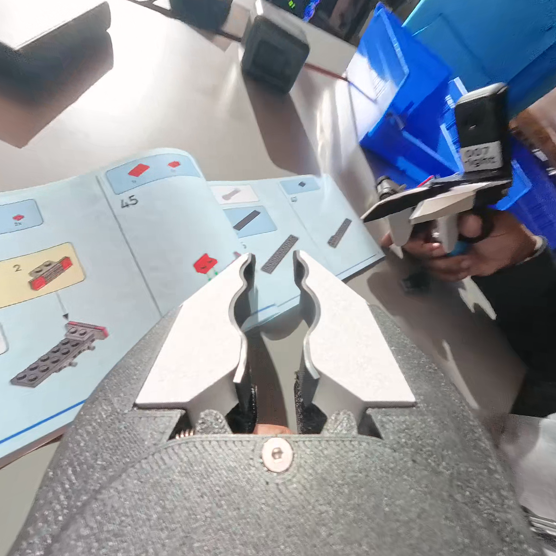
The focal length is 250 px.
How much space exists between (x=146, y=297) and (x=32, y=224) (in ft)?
0.248

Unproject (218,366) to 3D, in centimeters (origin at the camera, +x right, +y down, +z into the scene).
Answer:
(-1.7, 2.5, 7.2)

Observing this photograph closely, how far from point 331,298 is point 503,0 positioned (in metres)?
0.789

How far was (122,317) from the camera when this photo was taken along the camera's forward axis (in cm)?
13.6

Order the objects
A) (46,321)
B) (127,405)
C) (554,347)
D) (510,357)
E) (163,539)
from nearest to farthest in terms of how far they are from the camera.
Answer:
1. (163,539)
2. (127,405)
3. (46,321)
4. (554,347)
5. (510,357)

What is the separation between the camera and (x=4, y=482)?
0.100 meters

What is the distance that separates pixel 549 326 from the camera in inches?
12.53

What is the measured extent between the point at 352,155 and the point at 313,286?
0.350 metres

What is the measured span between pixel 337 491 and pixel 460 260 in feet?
1.087

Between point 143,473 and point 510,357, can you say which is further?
point 510,357

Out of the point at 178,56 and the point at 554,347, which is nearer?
the point at 178,56

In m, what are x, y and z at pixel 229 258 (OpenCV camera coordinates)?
(-0.031, -0.012, 0.162)

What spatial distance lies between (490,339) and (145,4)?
0.592m

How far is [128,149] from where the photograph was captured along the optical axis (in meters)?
0.198

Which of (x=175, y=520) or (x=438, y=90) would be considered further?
(x=438, y=90)

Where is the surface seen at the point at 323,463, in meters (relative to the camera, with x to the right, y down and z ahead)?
(0.009, 0.036, 0.048)

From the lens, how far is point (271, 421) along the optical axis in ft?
0.528

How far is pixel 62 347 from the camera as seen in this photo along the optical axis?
0.410 ft

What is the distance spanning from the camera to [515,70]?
0.519 m

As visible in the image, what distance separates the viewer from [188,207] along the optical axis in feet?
0.531

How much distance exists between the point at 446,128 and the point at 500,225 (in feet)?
1.148

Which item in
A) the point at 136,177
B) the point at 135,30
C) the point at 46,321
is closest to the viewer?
the point at 46,321

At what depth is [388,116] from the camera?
1.748 ft
